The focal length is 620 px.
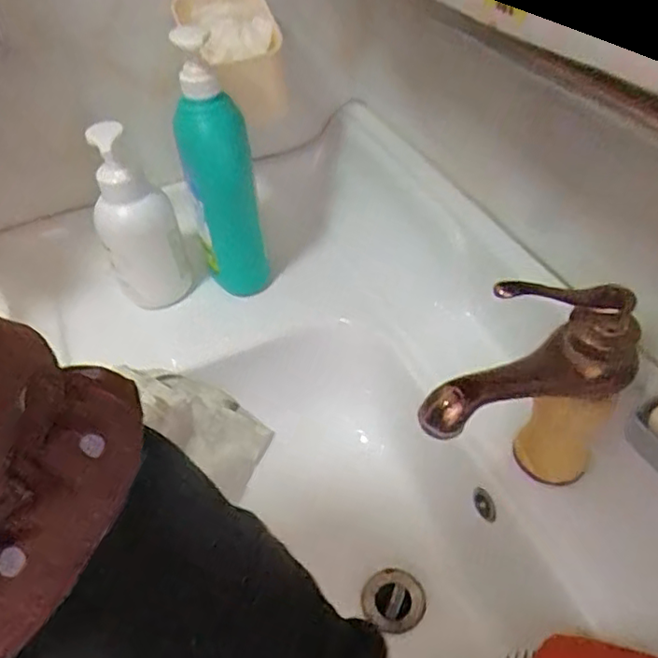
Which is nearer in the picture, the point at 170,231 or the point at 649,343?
the point at 649,343

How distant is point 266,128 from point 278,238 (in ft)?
0.451

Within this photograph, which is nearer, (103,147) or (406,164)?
(103,147)

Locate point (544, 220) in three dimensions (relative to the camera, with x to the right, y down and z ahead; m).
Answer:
(0.265, -0.133, 0.763)

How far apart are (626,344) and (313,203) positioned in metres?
0.445

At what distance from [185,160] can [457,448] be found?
1.315 feet

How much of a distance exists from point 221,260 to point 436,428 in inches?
15.03

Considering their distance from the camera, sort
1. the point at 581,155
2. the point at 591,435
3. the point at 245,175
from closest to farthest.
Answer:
the point at 591,435, the point at 581,155, the point at 245,175

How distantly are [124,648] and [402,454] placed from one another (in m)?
0.384

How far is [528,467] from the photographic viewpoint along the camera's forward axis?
518mm

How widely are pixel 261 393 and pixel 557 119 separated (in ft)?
1.309

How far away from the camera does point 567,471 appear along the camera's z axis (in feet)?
1.622

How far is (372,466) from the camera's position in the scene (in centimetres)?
64.7

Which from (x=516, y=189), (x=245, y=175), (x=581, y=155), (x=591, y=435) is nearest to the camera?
(x=591, y=435)

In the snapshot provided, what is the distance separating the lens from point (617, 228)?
73.9 cm

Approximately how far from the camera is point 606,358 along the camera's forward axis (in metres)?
0.407

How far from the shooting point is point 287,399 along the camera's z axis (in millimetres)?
680

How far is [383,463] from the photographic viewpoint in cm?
64.2

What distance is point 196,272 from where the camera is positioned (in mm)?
724

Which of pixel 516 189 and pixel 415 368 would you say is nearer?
pixel 415 368

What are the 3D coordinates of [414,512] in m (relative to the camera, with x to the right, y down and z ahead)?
(0.086, 0.185, 0.622)

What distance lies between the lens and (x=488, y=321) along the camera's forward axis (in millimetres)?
615

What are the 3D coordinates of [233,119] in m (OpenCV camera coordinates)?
(-0.091, -0.199, 0.591)
